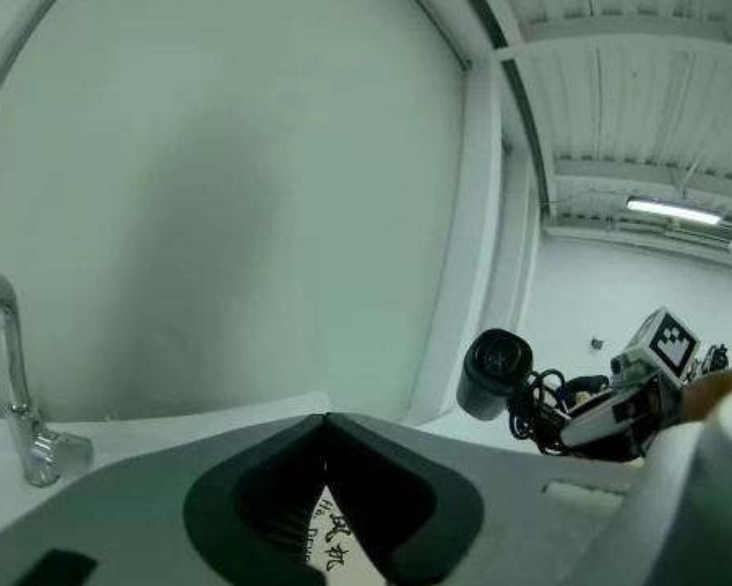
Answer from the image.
- the point at [487, 309] depth (mm): 2012
- the point at [378, 383] distance from viewpoint (mm): 965
- the point at [132, 262] range from camera (mm): 303
- more remote of the point at [409, 343] and the point at [296, 275]: point at [409, 343]
- the point at [458, 172] z distance from camera (mm): 1236
- the point at [461, 254] distance to camera (mm): 1205
- dist the point at [487, 309] to the point at [409, 343] (mm): 1235
- true distance the point at [461, 254] to the point at [296, 275] (mm): 916
